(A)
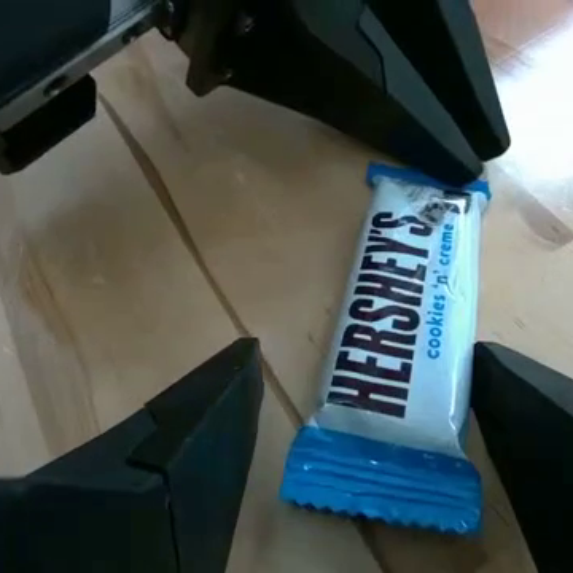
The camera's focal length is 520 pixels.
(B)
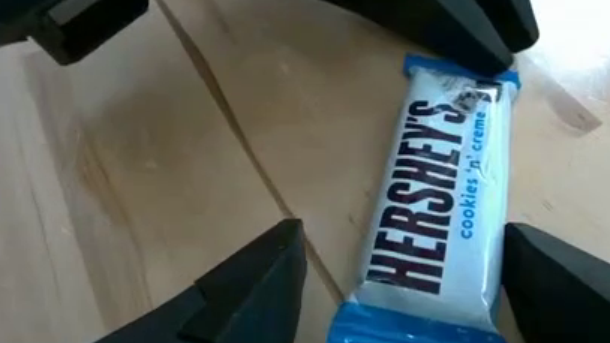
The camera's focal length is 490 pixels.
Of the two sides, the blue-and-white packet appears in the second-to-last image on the right.
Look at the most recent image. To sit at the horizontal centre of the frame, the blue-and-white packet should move left.
